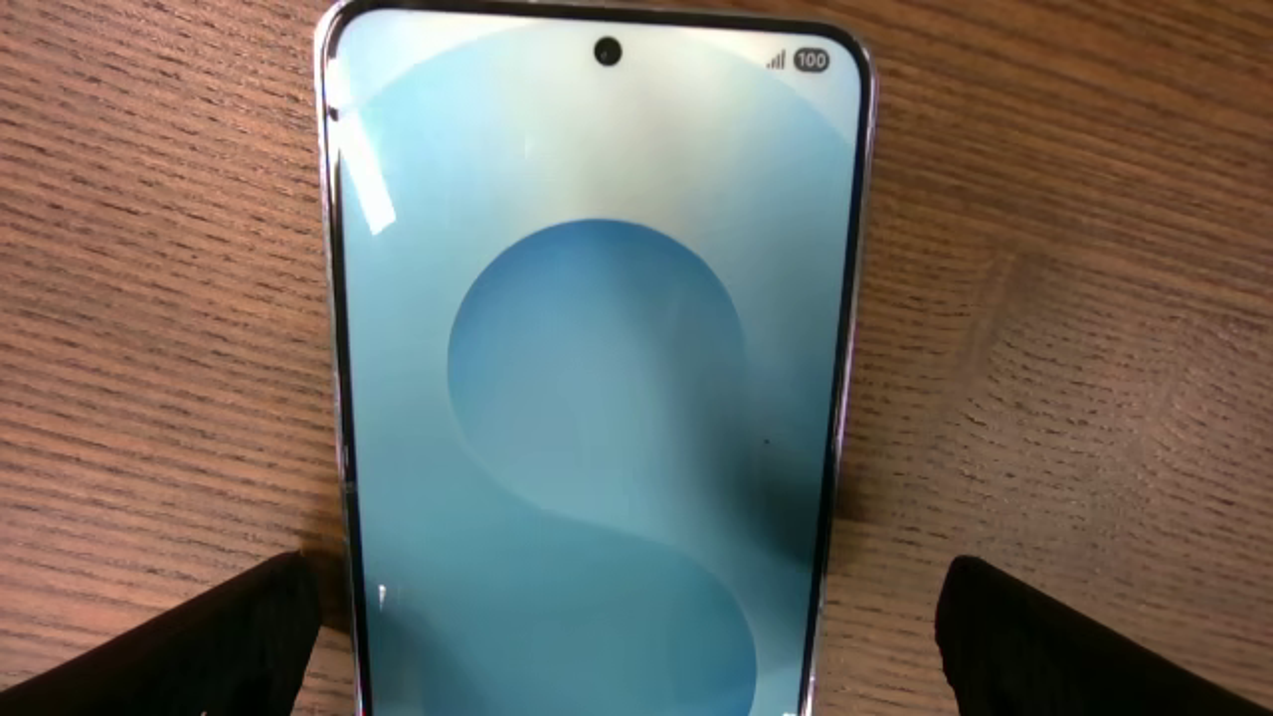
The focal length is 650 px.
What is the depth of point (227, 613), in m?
0.075
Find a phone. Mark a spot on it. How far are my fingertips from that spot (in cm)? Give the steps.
Where the fingertips would meet: at (631, 588), depth ≈ 9.5 cm
Phone: at (593, 160), depth ≈ 8.6 cm
Forward = object depth − fingertip depth = 8.6 − 9.5 = -0.9 cm
Right of the fingertips ≈ -0.5 cm
Down from the fingertips ≈ -6.0 cm
Distance = √(forward² + right² + down²) = √((-0.9)² + (-0.5)² + (-6.0)²) = 6.1 cm
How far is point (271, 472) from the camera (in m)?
0.095
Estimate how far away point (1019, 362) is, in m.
0.106
